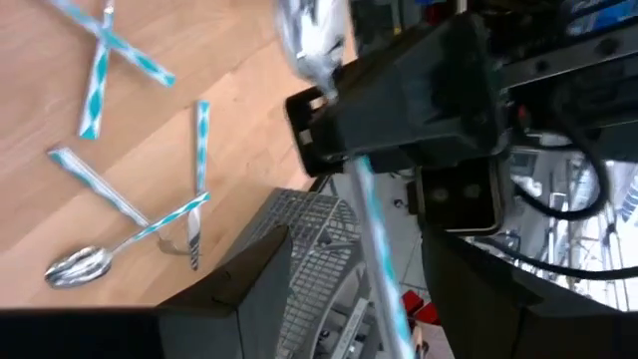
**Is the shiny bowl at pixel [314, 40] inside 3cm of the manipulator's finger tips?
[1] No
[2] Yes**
1

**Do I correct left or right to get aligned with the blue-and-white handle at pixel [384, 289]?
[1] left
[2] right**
2

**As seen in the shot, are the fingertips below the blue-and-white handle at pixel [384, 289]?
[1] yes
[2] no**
2

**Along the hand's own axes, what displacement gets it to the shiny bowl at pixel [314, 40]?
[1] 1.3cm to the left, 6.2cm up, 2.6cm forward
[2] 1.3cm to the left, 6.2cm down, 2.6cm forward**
1

